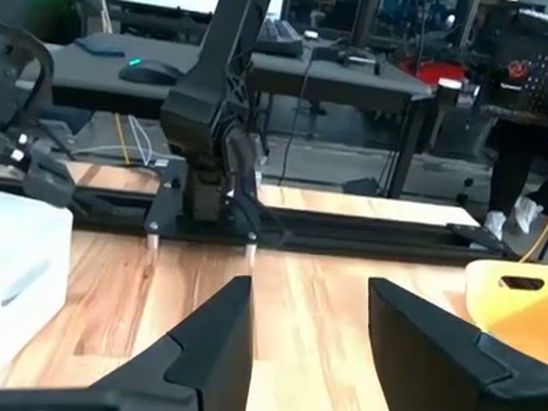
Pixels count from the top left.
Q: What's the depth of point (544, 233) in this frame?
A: 2.34 m
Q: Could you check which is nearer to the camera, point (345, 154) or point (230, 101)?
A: point (230, 101)
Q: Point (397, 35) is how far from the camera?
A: 3.64 m
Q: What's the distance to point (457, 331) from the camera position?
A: 0.07 m
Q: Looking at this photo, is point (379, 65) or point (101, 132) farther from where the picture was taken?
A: point (101, 132)
